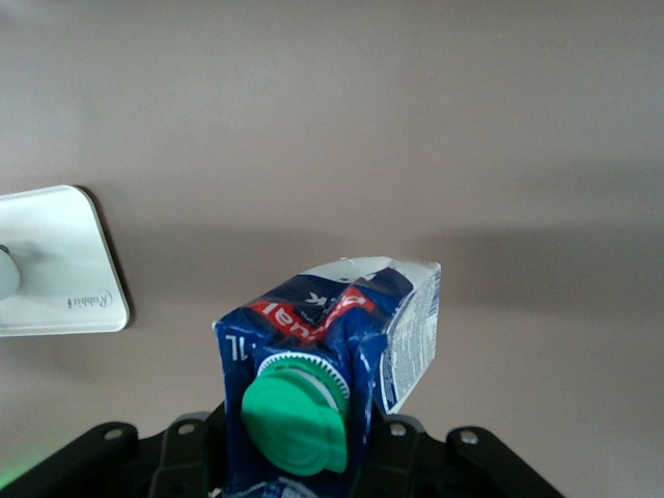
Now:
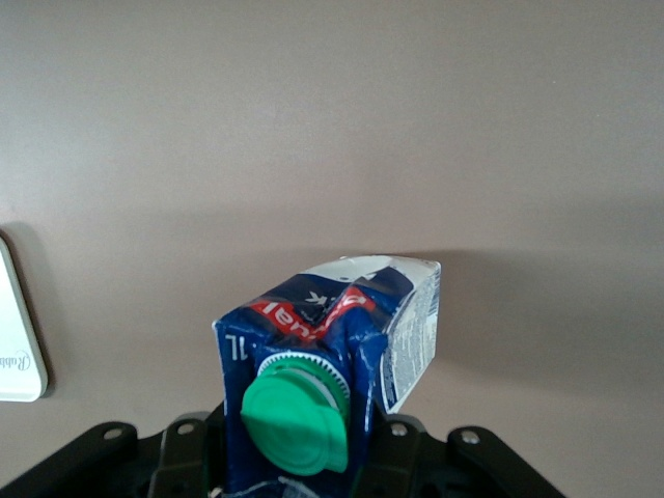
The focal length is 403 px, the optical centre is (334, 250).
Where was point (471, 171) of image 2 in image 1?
[487, 138]
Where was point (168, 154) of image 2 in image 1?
[250, 123]
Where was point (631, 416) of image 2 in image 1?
[583, 299]
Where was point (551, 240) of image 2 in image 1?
[538, 184]
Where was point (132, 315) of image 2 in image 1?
[212, 254]
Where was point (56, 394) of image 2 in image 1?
[138, 326]
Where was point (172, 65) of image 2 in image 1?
[256, 53]
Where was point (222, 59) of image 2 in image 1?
[299, 50]
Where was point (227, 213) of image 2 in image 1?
[300, 169]
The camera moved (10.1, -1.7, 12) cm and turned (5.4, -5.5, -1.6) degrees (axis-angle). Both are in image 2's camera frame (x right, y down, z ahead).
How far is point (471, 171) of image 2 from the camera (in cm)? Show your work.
Match in image 1: (487, 138)
Lens distortion: small
Corrected for the turn = (487, 138) rotated by (-5.4, 5.5, 1.6) degrees = (532, 179)
Parallax in x = 532 - 471 = 61 px
Pixels from centre = 532 - 334 = 198 px
Depth = (focal length * move right - pixels from centre * move ahead) / parallax = (403 * 10.1 - 198 * 12) / 61 = (4070.3 - 2376) / 61 = 1694.3 / 61 = 27.8 cm
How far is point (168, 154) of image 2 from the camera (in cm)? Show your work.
Match in image 1: (250, 123)
Lens distortion: small
Corrected for the turn = (250, 123) rotated by (-5.4, 5.5, 1.6) degrees = (294, 164)
Parallax in x = 294 - 168 = 126 px
Pixels from centre = 294 - 334 = -40 px
Depth = (focal length * move right - pixels from centre * move ahead) / parallax = (403 * 10.1 - (-40) * 12) / 126 = (4070.3 - (-480)) / 126 = 4550.3 / 126 = 36.1 cm
